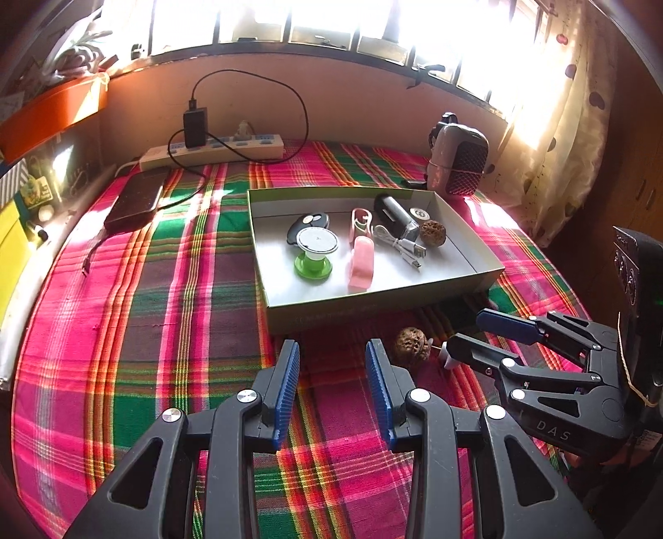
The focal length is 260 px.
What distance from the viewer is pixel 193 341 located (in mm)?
158

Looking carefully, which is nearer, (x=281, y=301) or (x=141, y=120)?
(x=281, y=301)

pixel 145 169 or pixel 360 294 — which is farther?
pixel 145 169

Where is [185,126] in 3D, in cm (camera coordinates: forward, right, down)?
(30.8, -23.6, -25.2)

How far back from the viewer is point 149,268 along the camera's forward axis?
0.193 meters

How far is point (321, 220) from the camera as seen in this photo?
23.5 centimetres

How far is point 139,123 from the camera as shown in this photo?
325 millimetres

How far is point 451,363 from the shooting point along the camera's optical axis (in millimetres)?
165

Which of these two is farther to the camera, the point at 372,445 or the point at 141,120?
the point at 141,120

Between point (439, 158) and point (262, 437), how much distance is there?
0.405 m

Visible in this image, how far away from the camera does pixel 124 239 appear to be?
209 mm

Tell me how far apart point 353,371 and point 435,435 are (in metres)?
0.110

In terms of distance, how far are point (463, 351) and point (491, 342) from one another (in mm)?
83

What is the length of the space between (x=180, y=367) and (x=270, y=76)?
50.3cm

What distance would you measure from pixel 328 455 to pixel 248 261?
0.549 feet

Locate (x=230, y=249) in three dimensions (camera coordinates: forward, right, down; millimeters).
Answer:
(224, -94, -30)

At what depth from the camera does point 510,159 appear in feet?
1.933

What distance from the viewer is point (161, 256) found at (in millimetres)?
204

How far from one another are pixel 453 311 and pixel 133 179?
18.19 inches

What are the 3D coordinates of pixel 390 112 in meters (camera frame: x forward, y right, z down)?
(0.477, 0.133, -0.383)

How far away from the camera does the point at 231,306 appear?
0.184 metres

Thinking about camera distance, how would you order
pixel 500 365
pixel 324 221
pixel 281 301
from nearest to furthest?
pixel 500 365 < pixel 281 301 < pixel 324 221

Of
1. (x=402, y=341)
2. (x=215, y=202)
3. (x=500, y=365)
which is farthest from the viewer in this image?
(x=215, y=202)
